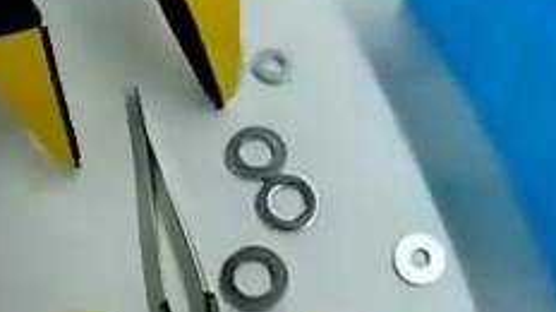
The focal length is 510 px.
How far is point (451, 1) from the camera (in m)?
0.163
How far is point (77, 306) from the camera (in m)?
0.135
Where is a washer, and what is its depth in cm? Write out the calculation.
Pixel: (252, 255)
Edge pixels: (219, 278), (286, 278)
Apparent size = 286 - 219 = 67 px
Real size ≈ 1.9 cm
Distance from the camera = focal length · real size / apparent size = 510 · 1.9 / 67 = 14.5 cm
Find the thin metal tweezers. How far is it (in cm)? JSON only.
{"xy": [156, 200], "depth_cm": 15.5}
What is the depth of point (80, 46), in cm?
19.7
